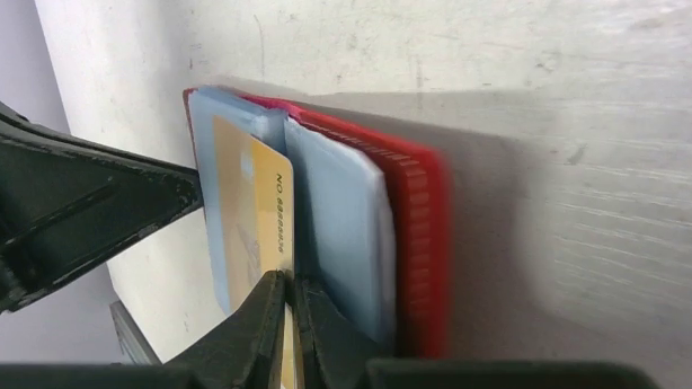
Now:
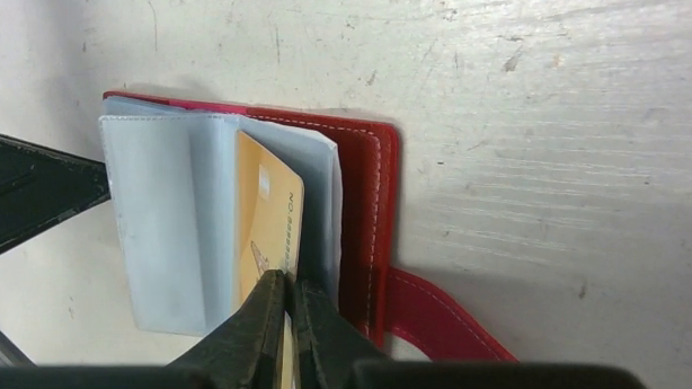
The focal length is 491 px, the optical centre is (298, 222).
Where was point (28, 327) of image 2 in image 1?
[153, 323]
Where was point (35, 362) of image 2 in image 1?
[159, 356]
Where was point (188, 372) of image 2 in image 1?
on the gripper
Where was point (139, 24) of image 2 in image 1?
[244, 42]
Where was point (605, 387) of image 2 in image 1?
on the gripper
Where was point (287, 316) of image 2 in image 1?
on the gripper
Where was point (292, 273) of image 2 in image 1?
on the gripper
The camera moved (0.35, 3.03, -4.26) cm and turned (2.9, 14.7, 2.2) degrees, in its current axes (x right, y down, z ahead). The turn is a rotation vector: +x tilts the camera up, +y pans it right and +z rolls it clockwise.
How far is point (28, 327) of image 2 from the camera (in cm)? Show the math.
In image 1: (153, 323)
Lens distortion: small
Without the rotation = (153, 323) rotated by (-2.9, -14.7, -2.2) degrees = (3, 372)
Parallax in y = 372 - 327 = 45 px
Pixels from centre = 372 - 222 = 150 px
Depth = (focal length * move down - pixels from centre * move ahead) / parallax = (491 * 3.03 - 150 * (-4.26)) / 45 = (1487.73 - (-639)) / 45 = 2126.73 / 45 = 47.3 cm
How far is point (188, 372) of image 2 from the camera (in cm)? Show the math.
In image 1: it moves with the camera, so can't triangulate
Estimated depth: about 3.4 cm
